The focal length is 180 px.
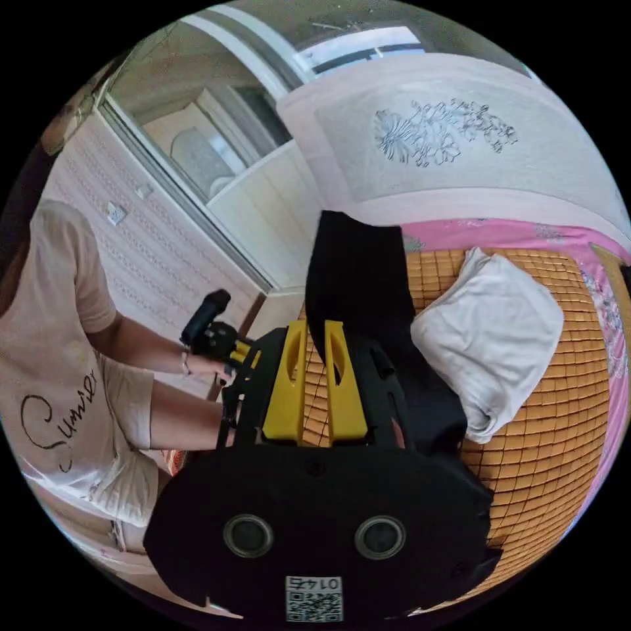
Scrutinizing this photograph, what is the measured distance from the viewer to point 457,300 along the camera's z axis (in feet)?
1.020
